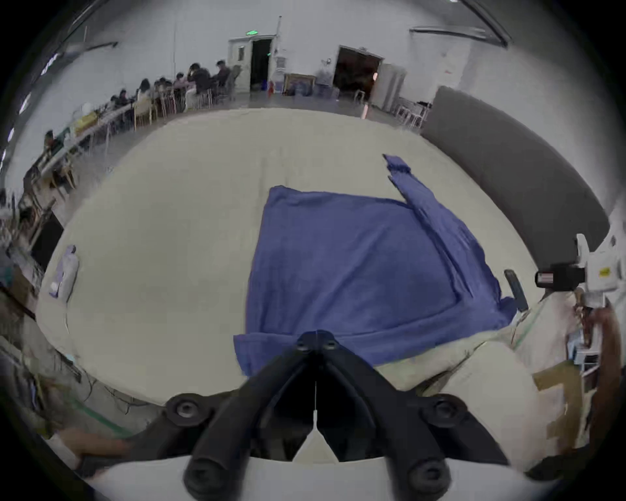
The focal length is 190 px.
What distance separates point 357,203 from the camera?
422 mm

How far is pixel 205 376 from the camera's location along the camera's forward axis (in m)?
0.18

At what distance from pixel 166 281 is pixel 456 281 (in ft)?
1.83

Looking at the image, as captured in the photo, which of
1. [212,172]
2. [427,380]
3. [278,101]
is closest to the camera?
[427,380]

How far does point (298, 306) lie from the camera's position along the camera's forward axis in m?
0.26

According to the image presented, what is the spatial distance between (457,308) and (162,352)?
19.89 inches

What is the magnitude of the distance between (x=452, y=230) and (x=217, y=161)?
70.1 centimetres

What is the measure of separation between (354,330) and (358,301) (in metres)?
0.05

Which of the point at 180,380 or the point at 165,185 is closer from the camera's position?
the point at 180,380

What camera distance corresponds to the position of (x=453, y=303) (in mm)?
288

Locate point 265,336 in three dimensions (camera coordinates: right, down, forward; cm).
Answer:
(-6.4, 11.3, 22.6)

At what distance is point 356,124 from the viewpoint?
3.063ft

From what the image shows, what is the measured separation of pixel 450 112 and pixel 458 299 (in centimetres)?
135.9

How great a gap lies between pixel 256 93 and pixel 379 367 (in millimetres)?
7048

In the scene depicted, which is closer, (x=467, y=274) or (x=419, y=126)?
(x=467, y=274)

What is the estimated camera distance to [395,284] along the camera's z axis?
0.986ft

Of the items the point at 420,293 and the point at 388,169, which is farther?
the point at 388,169

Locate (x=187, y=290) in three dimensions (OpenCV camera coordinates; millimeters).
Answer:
(-198, 62, 246)

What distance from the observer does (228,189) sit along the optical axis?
0.40m

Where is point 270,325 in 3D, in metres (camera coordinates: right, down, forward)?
(-0.059, 0.102, 0.237)

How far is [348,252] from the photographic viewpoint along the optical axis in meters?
0.33

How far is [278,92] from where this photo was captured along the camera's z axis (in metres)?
4.42

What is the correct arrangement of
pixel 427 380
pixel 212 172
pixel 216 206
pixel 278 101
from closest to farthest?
pixel 427 380 < pixel 216 206 < pixel 212 172 < pixel 278 101
